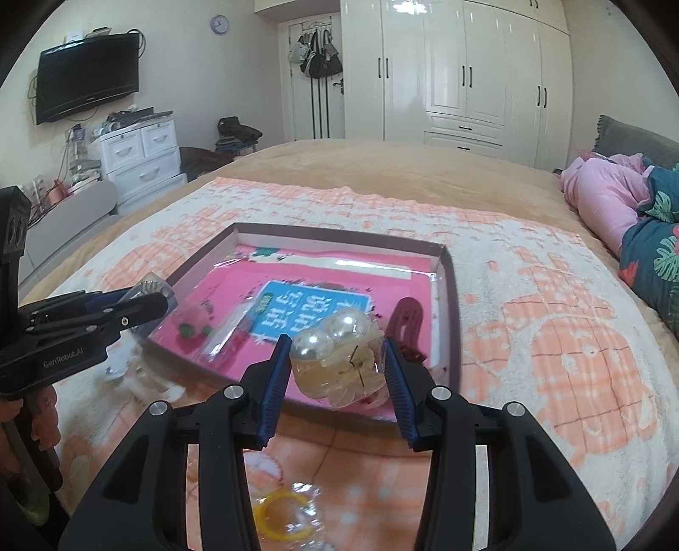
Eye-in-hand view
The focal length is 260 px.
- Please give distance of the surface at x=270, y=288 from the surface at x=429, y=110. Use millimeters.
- Somewhere around 2507 mm.
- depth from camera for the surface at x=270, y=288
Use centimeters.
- It's roughly 29.4 cm from the lens.
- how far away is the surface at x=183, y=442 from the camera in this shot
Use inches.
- I'd estimate 2.4 in.
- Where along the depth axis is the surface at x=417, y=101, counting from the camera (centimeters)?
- Depth: 195.7 cm.
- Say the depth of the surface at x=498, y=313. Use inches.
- Around 9.6 in.
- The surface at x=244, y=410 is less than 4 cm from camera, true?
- no
